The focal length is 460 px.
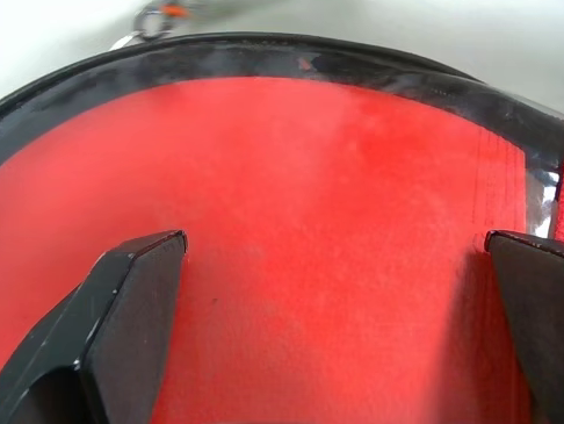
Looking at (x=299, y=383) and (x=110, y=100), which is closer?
(x=299, y=383)

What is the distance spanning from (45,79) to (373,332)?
5.41 inches

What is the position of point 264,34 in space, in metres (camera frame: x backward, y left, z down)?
(-0.166, 0.006, -0.065)

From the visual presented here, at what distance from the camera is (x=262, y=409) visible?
0.09 metres

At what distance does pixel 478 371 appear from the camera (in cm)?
9.1

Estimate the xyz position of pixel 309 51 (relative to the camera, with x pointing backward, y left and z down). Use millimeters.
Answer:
(-157, -10, -56)

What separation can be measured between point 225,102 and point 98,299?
0.09 metres

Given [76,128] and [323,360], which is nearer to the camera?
[323,360]

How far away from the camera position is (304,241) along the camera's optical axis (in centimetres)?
11.3

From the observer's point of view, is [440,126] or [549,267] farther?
[440,126]

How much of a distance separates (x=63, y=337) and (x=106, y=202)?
0.227ft

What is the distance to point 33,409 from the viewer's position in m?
0.06

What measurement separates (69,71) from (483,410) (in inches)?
6.31

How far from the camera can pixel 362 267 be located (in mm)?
107

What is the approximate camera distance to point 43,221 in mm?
124

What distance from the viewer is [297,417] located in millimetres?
91

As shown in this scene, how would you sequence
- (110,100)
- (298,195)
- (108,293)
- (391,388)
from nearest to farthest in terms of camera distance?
(108,293) < (391,388) < (298,195) < (110,100)

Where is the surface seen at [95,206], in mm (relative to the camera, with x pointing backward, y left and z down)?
(-126, 51, -2)

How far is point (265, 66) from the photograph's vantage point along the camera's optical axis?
15.4 cm

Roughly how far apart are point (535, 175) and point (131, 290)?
0.11 m

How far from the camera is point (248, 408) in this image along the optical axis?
93mm

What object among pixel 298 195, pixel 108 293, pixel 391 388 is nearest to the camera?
pixel 108 293

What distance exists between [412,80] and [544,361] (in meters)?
0.09
